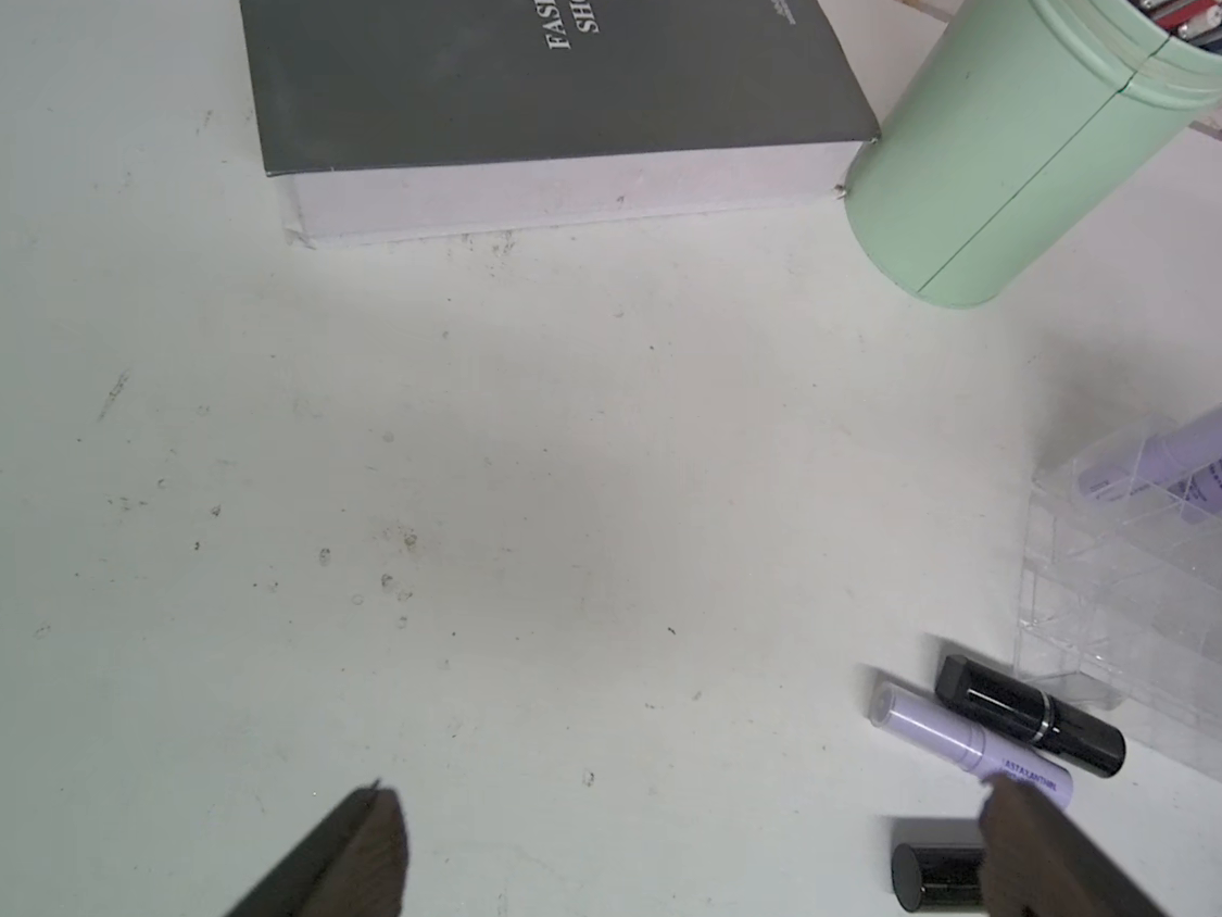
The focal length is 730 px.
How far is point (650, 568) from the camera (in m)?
0.282
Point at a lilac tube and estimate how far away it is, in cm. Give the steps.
Location: (918, 719)
Edges: (873, 697), (1070, 797)
Size in the image = √((1070 - 873)² + (797 - 697)²) = 221 px
Physical size ≈ 8.4 cm
Distance = focal length · physical size / size in the image = 730 · 8.4 / 221 = 27.7 cm
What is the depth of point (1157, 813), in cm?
30.7
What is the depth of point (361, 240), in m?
0.298
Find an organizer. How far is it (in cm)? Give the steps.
Location: (1055, 85)
Edges: (885, 272), (1125, 0)
Size in the image = √((1125 - 885)² + (272 - 0)²) = 363 px
Physical size ≈ 15.1 cm
Distance = focal length · physical size / size in the image = 730 · 15.1 / 363 = 30.4 cm
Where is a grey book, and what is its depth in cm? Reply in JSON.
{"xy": [533, 49], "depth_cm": 31.5}
